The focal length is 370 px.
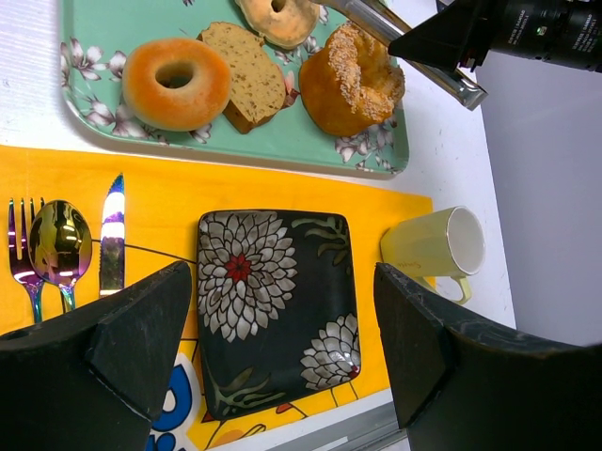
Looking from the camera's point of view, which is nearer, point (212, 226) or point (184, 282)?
point (184, 282)

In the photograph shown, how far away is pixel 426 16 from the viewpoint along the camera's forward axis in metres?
0.69

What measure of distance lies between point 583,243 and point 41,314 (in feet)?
2.67

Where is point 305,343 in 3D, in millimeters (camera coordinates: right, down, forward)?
(12, 126, 405)

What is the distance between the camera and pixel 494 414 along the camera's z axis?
0.210ft

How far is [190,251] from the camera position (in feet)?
1.15

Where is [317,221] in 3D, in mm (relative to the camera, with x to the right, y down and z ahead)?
(27, -9, 424)

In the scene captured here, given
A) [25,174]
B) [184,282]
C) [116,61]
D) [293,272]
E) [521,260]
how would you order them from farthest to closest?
[521,260]
[293,272]
[116,61]
[25,174]
[184,282]

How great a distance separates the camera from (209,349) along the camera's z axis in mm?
337

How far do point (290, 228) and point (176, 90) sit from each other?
178 mm

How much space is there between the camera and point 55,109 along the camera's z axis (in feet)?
1.01

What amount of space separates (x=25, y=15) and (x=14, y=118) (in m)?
0.09

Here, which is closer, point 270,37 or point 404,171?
point 270,37

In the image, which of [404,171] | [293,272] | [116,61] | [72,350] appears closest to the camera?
[72,350]

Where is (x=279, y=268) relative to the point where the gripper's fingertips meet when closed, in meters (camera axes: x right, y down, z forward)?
(-0.010, 0.026, 0.250)

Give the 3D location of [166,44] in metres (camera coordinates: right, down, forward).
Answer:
(-0.113, -0.163, 0.324)

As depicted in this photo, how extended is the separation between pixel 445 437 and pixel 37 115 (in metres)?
0.35

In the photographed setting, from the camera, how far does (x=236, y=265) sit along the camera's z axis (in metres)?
0.37

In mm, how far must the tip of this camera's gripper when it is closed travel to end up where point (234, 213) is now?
219

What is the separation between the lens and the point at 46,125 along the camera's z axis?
0.986 feet

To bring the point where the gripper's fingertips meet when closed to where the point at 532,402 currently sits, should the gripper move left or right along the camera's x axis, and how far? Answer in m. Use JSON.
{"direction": "right", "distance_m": 0.042}

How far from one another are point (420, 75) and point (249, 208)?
17.33 inches

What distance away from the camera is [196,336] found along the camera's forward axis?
0.34m

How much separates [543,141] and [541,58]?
1.390ft

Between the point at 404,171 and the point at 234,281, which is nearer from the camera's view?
the point at 234,281

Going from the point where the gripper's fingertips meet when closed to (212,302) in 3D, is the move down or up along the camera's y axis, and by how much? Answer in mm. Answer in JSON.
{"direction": "down", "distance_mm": 52}

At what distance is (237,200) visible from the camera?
0.39 m
